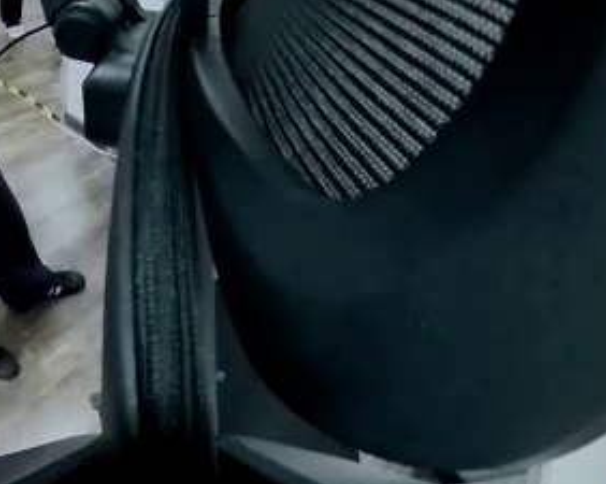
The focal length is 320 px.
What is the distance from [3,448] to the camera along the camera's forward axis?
0.523m

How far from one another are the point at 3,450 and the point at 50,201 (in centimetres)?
102.1

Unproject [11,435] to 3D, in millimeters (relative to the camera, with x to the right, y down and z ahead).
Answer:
(-779, 553, 558)

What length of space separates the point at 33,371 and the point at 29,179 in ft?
2.987

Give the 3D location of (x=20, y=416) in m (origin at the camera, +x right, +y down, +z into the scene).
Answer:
(-0.778, 0.507, 0.604)

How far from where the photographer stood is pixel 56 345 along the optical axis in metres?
0.795

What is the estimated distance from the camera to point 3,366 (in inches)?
24.46

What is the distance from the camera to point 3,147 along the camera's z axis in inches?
44.25

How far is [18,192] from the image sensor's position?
1.031 m

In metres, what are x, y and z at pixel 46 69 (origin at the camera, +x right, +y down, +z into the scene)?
(-1.683, -1.325, 1.707)

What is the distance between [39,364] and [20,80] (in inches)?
77.58

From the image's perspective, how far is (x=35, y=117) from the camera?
4.460 feet

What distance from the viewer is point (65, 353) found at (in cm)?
79.7

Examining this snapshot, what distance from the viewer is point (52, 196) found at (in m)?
1.117

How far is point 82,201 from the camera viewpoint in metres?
1.193
